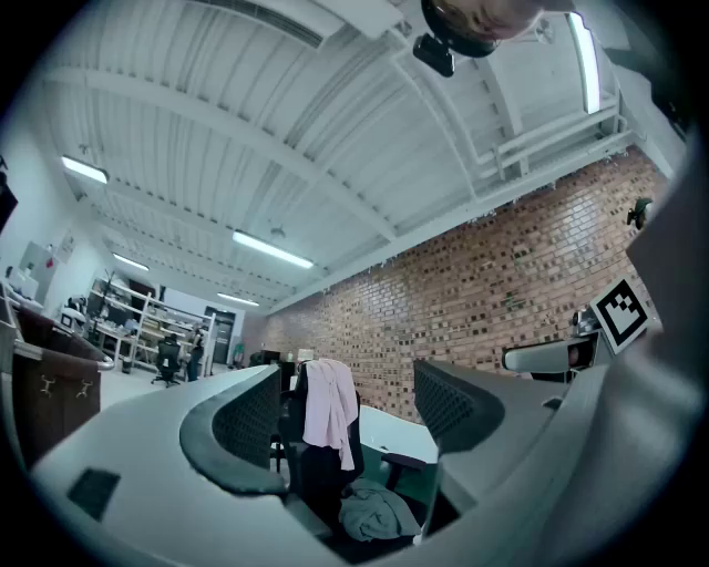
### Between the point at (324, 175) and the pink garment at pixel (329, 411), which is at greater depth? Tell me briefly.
The point at (324, 175) is deeper.

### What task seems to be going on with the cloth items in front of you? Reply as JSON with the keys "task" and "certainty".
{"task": "possibly handling or tidying garments around a chair", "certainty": "low"}

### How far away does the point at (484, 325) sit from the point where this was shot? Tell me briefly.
Roughly 1.17 m.

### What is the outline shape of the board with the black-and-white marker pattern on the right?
Square

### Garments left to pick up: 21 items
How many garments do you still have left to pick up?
I still have 21 items left to pick up.

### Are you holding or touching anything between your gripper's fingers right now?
No, nothing appears to be held between my gripper's fingers.

